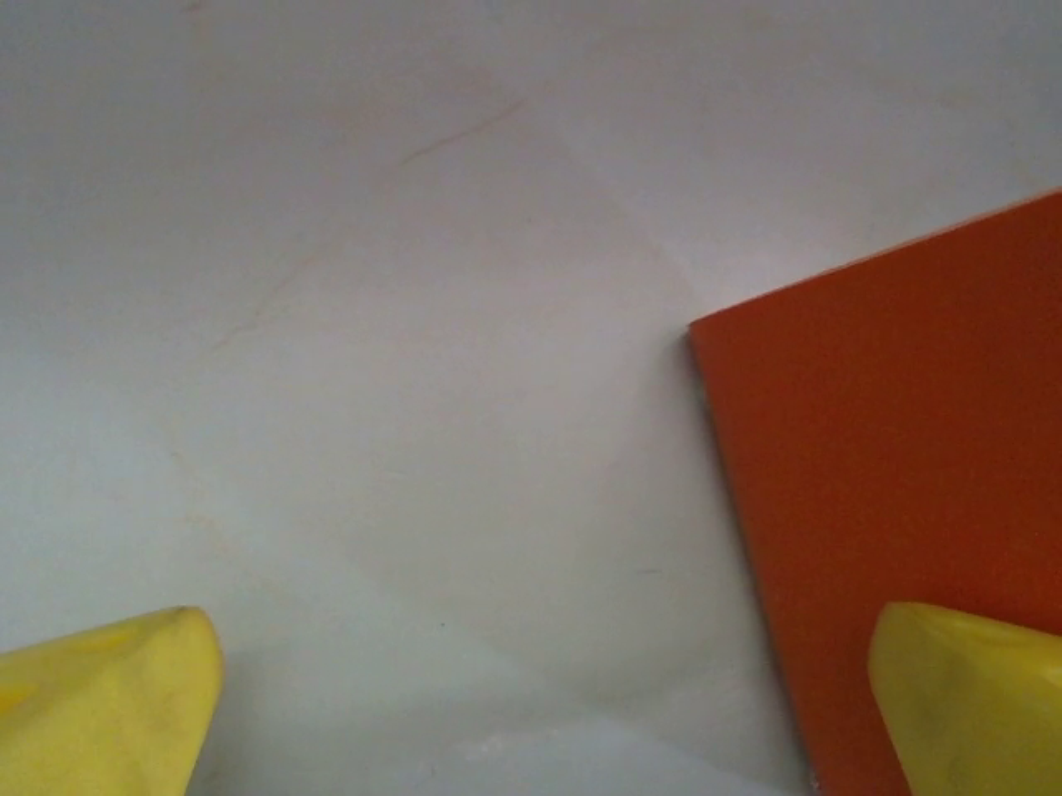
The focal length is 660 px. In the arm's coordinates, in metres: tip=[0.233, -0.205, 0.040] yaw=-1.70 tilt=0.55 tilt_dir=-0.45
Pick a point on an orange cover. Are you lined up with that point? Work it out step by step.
Orange cover: at (886, 390)
Spot straight below the gripper: (515, 597)
Gap right in the image ≈ 0.049 m
Gap up in the image ≈ 0.035 m
Image right, in the arm's axes = (cos(yaw), sin(yaw)) = (cos(-1.70), sin(-1.70)) = (-0.129, -0.992)
Image up, in the arm's axes = (-sin(yaw), cos(yaw)) = (0.992, -0.129)
Move = gap right * image right + gap up * image up = 0.049 * (-0.129, -0.992) + 0.035 * (0.992, -0.129) = (0.028, -0.053) m
Target = tip + move = (0.233, -0.205) + (0.028, -0.053) = (0.261, -0.258) m
Distance to move = sqrt(0.028^2 + (-0.053)^2) = 0.060 m
Lined up (within 0.02 m)? 0.060 >= 0.02, so no
